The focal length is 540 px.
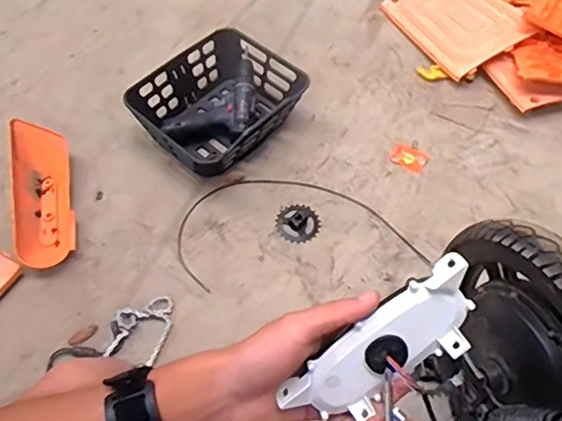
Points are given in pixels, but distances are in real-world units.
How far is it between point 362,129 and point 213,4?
1.789 ft

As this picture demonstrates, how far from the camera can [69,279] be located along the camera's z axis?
39.31 inches

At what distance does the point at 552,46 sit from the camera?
1295mm

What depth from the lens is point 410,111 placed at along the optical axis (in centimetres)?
125.3

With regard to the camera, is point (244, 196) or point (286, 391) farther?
point (244, 196)

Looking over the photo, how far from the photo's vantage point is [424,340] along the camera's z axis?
14.76 inches

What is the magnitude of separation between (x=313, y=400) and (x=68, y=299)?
0.722 meters

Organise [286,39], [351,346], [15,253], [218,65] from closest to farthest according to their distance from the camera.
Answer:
[351,346], [15,253], [218,65], [286,39]

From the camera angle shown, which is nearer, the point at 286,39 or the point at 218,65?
the point at 218,65

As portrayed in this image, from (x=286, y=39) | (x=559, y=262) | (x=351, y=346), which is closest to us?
(x=351, y=346)

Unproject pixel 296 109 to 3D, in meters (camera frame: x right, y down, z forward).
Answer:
(0.034, -0.227, 1.218)

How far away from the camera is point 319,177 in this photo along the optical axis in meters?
1.140

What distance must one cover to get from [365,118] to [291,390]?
36.94 inches

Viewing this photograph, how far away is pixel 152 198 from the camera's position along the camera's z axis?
1.093m

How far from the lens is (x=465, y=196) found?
44.40 inches

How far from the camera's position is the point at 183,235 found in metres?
1.044

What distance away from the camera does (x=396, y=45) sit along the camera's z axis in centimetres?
136.7

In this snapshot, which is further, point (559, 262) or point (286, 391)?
point (559, 262)

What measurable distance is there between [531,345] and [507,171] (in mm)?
564

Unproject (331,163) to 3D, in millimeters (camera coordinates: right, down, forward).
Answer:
(107, -100, 1159)

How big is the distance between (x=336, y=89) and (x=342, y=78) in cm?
3.8

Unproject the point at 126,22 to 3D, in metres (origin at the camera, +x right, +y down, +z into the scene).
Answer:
(-0.393, -0.478, 1.365)

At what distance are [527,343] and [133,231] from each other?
707 mm
